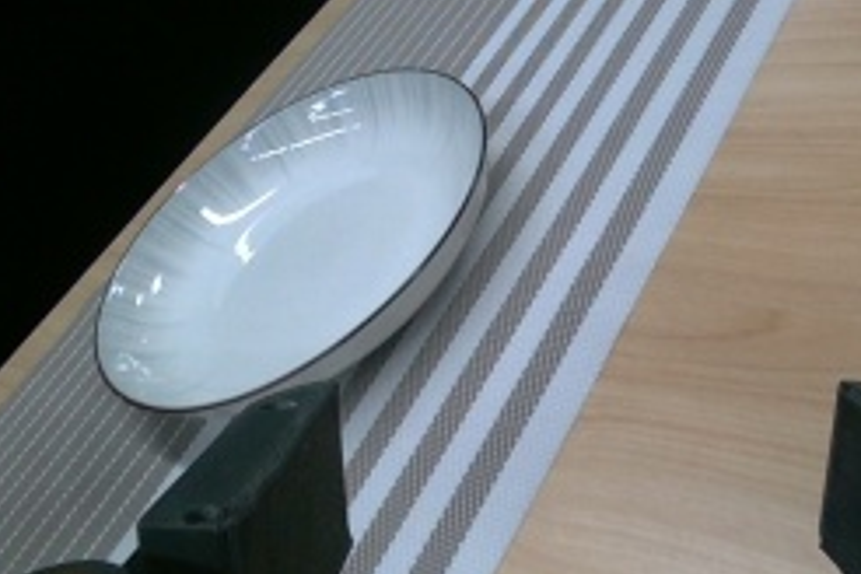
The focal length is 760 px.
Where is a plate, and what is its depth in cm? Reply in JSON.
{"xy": [292, 236], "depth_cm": 34.1}
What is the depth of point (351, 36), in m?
0.453
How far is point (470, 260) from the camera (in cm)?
28.5
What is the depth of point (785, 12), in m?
0.296
